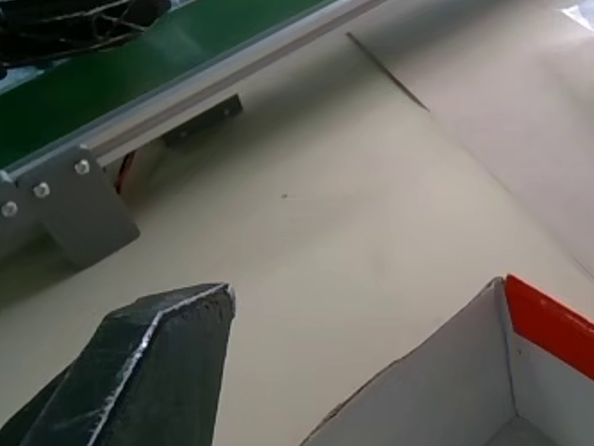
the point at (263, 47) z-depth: 16.6in
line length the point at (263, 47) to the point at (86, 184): 5.0in
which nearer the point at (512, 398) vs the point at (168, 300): the point at (168, 300)
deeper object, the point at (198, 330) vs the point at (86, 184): the point at (86, 184)
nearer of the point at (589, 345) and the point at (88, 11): the point at (589, 345)
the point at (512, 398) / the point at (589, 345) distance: 2.9in
